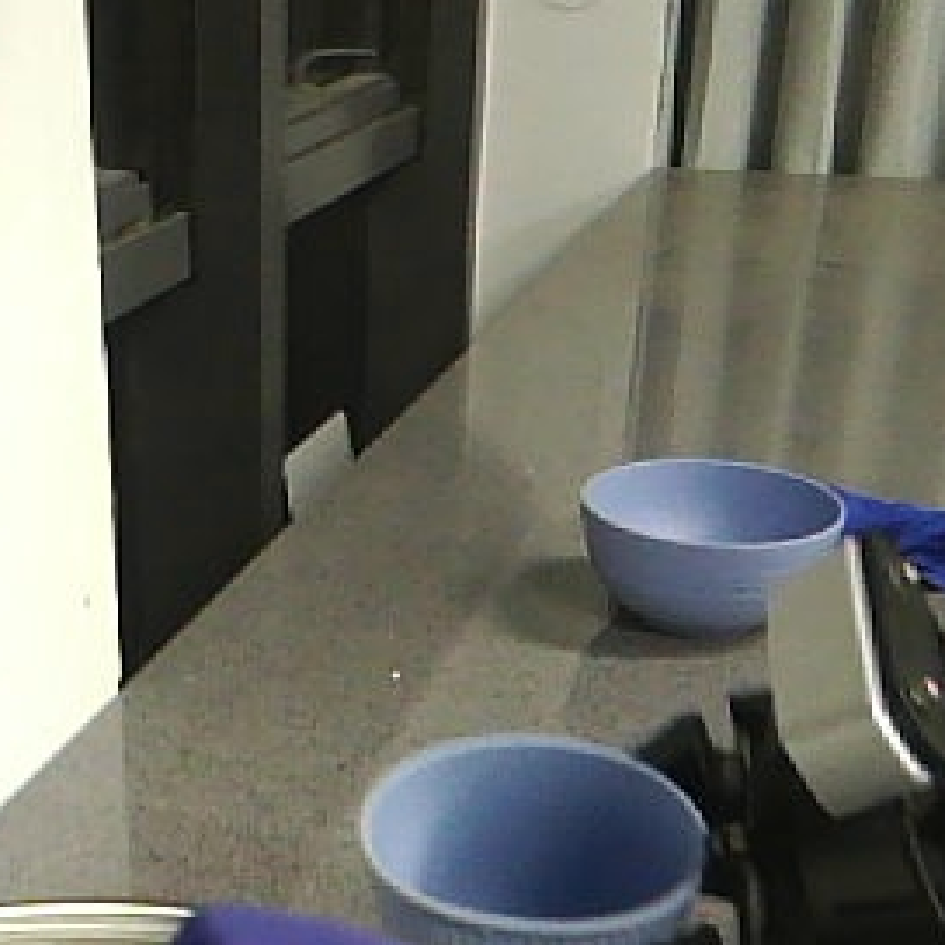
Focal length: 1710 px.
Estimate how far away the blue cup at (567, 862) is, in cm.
44.6
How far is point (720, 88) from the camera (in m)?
2.42
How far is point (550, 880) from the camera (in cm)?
48.7
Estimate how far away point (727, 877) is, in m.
0.46
